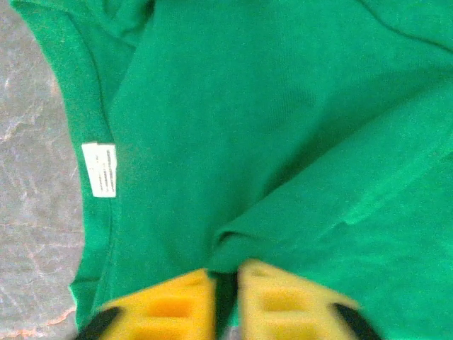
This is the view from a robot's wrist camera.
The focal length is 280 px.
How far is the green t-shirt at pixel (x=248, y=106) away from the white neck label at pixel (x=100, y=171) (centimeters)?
9.0
